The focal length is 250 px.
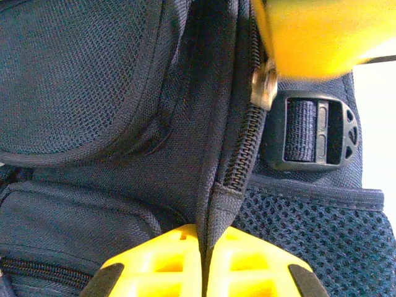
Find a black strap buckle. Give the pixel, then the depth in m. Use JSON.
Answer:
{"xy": [316, 132], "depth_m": 0.092}

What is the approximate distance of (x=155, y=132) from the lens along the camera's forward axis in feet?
0.337

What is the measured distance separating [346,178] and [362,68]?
0.081 metres

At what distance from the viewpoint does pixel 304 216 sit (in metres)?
0.091

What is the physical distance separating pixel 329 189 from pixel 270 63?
53 millimetres

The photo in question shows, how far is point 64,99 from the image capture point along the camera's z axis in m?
0.112

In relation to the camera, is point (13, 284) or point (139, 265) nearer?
point (139, 265)

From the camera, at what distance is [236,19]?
8.6 centimetres

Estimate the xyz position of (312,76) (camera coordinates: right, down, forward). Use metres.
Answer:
(0.034, -0.022, 0.073)

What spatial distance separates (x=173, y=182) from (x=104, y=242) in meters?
0.043

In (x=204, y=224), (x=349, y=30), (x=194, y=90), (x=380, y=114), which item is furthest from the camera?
(x=380, y=114)

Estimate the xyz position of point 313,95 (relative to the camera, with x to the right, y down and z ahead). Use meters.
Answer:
(0.043, -0.020, 0.090)

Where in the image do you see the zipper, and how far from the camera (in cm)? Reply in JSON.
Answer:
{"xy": [244, 149], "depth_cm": 8.1}

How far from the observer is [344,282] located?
0.281ft

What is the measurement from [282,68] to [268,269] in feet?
0.177

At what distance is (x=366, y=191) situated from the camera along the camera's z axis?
91 mm

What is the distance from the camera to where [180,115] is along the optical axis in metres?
0.102

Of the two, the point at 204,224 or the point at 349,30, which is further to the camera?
the point at 204,224

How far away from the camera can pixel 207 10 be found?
9.4cm
